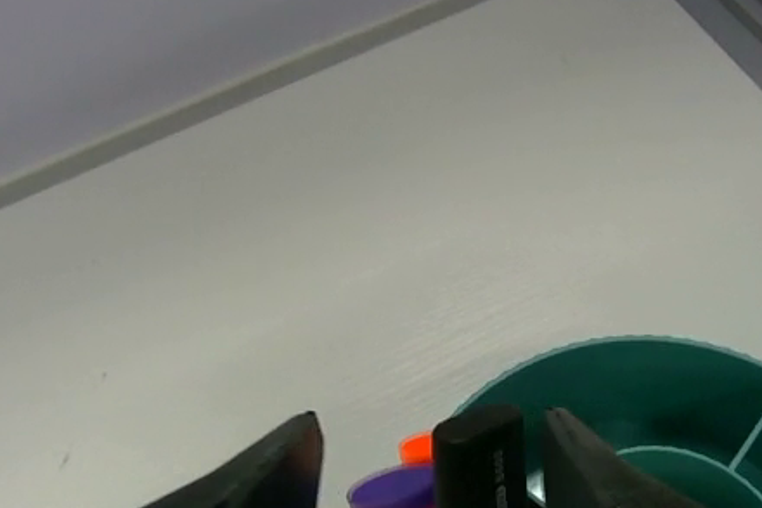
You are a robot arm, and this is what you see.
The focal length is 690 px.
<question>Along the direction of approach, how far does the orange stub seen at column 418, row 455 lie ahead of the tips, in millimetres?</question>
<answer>17 millimetres</answer>
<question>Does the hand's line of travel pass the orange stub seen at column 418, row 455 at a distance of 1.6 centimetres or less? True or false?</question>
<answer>False</answer>
